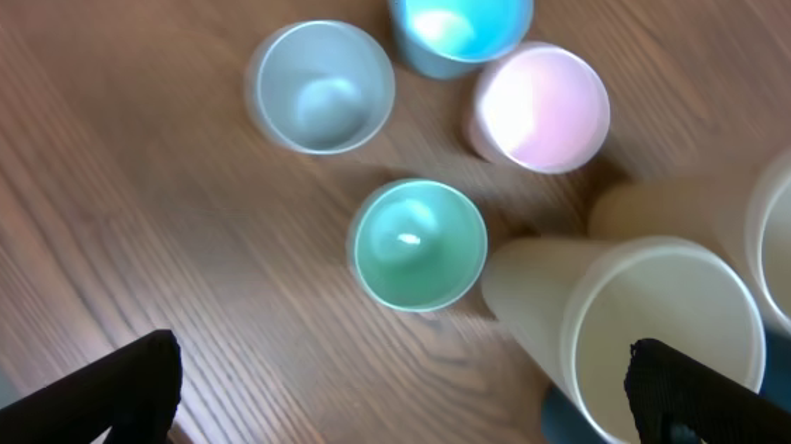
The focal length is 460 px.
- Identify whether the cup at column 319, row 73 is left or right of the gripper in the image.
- Left
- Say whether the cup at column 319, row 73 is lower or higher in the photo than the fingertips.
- Higher
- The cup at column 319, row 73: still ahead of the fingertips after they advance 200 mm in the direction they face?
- Yes
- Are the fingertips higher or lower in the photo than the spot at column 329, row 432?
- Higher
